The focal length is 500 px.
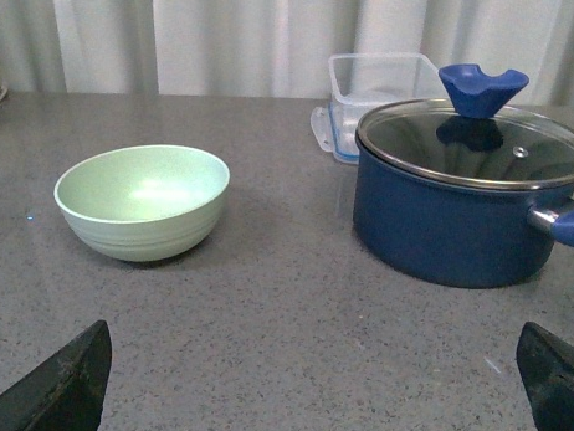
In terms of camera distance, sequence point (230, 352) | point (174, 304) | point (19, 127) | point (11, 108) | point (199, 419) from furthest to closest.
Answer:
point (11, 108), point (19, 127), point (174, 304), point (230, 352), point (199, 419)

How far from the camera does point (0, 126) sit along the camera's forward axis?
25.21 inches

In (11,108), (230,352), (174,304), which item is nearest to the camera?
(230,352)

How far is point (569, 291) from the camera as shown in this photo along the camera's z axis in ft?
1.19

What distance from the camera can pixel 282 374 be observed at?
285 mm

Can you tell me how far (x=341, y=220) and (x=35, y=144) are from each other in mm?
394

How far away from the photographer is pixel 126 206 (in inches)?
16.76

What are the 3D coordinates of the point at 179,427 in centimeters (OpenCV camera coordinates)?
(-5.6, 11.1, 25.2)

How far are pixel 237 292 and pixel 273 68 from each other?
489 mm

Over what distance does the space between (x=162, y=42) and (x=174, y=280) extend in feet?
1.61

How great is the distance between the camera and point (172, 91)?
30.48 inches

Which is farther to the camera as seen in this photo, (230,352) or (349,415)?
(230,352)

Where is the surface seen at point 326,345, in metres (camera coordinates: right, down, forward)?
(0.024, 0.081, 0.307)

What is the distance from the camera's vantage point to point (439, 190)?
323mm

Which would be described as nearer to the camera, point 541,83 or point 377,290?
point 377,290

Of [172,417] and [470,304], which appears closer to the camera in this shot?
[172,417]

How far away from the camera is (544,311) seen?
343 millimetres

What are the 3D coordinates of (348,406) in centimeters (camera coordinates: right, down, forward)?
(3.3, 10.4, 26.7)

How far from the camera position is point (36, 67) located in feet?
2.53

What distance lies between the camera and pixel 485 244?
335mm

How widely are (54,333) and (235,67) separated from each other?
55.6 cm

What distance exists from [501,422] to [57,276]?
1.006 feet

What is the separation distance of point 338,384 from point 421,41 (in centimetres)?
58.0
